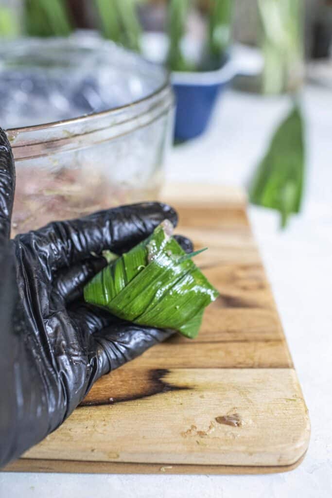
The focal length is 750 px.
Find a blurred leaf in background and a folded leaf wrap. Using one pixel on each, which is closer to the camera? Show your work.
Blurred leaf in background: at (282, 168), depth: about 71.8 cm
Folded leaf wrap: at (154, 286), depth: about 43.9 cm
Compare the depths: 43.9 < 71.8
Closer to the camera: folded leaf wrap
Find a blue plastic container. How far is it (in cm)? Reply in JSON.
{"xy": [198, 99], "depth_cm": 74.8}
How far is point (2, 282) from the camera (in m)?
0.36
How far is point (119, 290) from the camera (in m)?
0.44
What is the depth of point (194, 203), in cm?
62.9
